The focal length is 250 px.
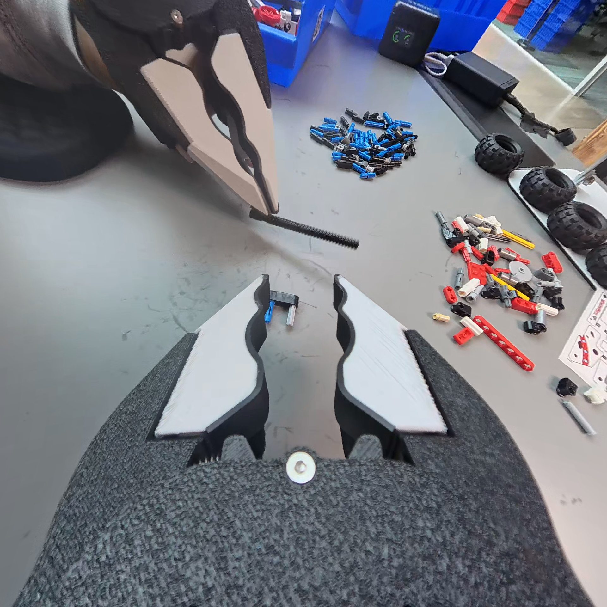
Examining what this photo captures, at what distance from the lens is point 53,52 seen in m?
0.179

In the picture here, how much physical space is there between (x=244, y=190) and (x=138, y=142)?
14.1cm

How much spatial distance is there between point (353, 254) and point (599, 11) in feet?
20.096

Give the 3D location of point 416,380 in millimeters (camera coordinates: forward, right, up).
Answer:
(75, 33, -23)

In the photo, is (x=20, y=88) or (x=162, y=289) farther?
(x=20, y=88)

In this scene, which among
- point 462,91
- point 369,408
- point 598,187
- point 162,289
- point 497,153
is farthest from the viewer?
point 462,91

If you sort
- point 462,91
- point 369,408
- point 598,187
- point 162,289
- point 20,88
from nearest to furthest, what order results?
point 369,408
point 162,289
point 20,88
point 598,187
point 462,91

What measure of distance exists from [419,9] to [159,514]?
60.7 cm

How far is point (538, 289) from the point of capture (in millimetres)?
241

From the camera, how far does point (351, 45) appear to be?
422 millimetres

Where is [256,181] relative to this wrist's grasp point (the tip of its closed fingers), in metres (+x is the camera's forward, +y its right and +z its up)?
(0.024, -0.032, 0.070)

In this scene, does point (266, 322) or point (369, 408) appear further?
point (266, 322)

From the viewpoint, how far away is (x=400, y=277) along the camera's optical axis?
0.726 ft

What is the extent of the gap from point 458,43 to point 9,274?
75.0cm

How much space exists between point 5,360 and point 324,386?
0.181 meters

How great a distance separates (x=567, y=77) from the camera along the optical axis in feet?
9.375

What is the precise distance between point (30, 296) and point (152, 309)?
70 mm

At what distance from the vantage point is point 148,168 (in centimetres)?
22.1

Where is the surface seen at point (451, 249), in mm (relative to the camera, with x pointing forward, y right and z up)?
(250, 145, 53)

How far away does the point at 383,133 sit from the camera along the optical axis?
314 mm

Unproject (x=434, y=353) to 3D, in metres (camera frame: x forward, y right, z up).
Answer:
(0.084, 0.043, -0.017)

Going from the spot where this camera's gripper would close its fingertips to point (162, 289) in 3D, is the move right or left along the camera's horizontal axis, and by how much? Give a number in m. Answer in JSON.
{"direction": "left", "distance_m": 0.098}

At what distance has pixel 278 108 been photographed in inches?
11.82

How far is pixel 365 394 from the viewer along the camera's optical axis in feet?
0.233

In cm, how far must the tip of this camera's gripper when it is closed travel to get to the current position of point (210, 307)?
7.1

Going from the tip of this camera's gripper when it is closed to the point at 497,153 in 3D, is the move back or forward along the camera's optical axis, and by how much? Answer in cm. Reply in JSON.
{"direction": "forward", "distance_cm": 15.4}
